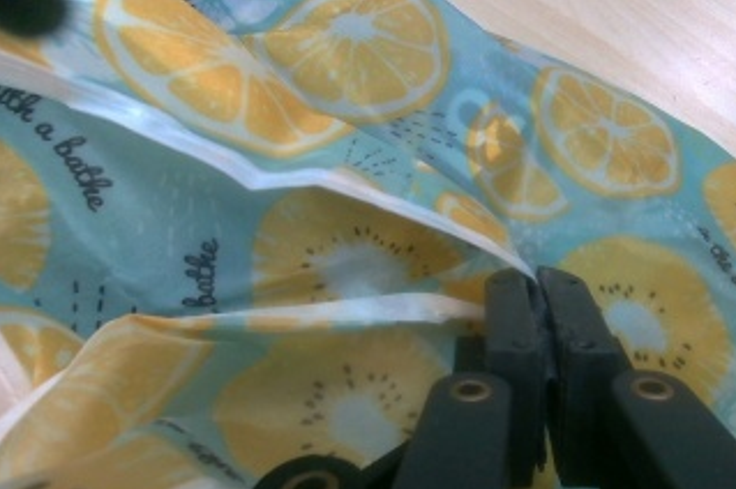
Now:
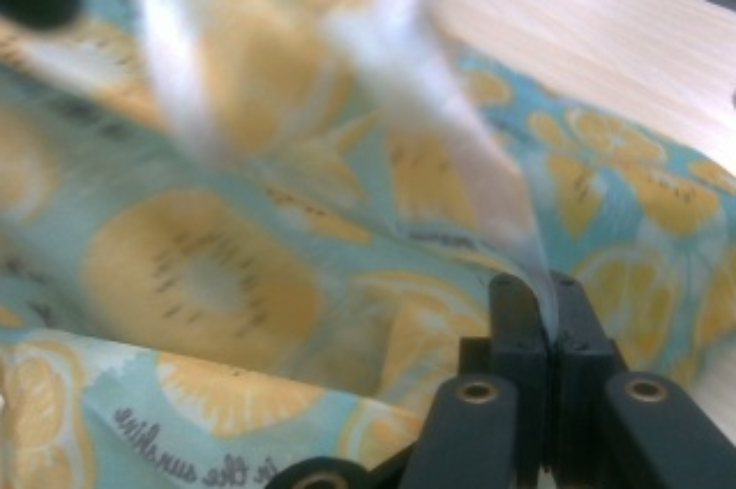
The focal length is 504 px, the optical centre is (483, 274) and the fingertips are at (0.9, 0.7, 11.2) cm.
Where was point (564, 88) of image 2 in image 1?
[512, 37]
